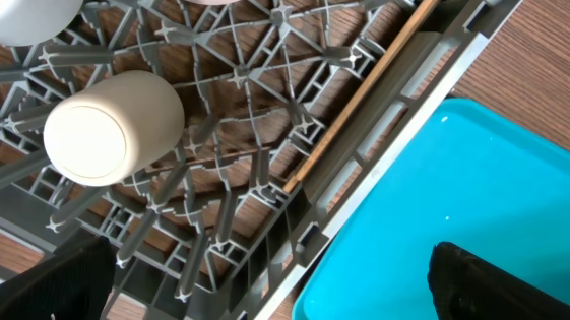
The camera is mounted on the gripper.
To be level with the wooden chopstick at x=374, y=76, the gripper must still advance twenty centimetres.
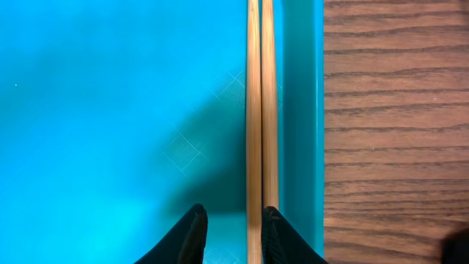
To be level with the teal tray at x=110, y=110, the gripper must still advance four centimetres.
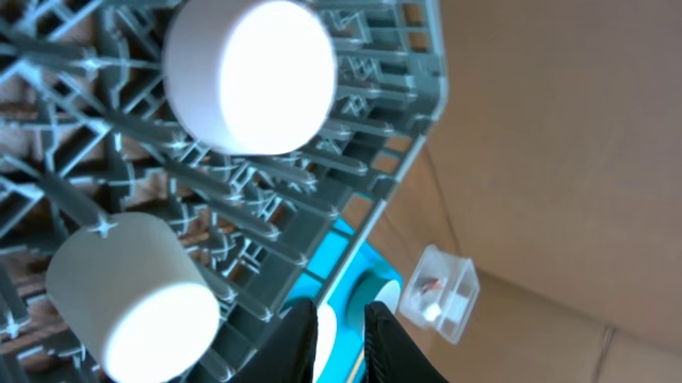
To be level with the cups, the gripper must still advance six centimetres.
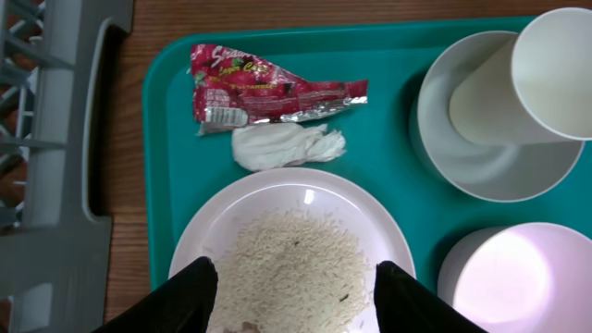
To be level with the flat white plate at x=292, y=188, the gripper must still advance thirteen centimetres.
